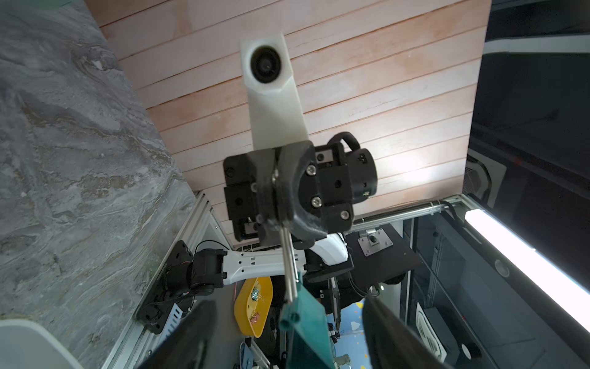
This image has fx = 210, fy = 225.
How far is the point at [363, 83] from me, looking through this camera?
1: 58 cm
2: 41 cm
1: 58 cm
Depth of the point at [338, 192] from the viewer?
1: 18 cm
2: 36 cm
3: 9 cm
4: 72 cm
1: 18 cm
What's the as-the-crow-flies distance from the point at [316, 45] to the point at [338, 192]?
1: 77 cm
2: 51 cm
2: 51 cm
